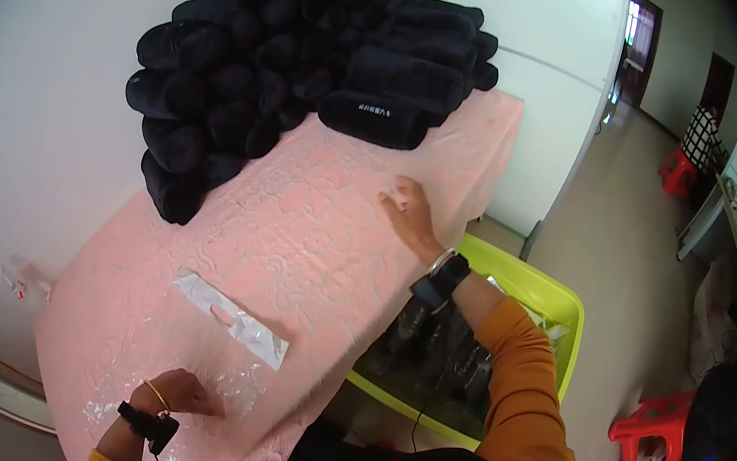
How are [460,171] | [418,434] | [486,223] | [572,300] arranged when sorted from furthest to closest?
[486,223], [418,434], [572,300], [460,171]

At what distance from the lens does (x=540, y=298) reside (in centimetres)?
82.2

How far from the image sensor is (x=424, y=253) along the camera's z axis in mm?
412

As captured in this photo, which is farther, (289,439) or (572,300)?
(572,300)

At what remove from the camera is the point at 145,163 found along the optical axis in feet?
1.927

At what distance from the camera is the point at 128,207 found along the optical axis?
24.47 inches

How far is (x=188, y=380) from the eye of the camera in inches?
12.16

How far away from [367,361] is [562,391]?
654 millimetres

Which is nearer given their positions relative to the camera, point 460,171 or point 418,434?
point 460,171

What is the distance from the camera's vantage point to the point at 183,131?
47.3 centimetres

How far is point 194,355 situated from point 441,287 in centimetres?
41.9

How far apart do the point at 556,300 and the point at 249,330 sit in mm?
889

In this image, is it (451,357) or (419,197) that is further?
(451,357)

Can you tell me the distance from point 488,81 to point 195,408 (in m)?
1.181

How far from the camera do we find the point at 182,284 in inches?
18.17

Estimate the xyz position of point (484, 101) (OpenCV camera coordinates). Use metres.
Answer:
(0.403, -0.440, 0.837)

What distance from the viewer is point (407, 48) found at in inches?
26.51

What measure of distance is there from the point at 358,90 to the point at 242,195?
0.397 metres

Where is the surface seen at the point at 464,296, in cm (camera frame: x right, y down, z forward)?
(13.4, 9.1, 37.2)

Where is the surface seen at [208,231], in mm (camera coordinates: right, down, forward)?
(-351, 2, 551)

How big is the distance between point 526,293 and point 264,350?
2.819ft

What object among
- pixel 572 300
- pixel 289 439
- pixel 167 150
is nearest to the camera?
pixel 289 439

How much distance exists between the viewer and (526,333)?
0.305 meters
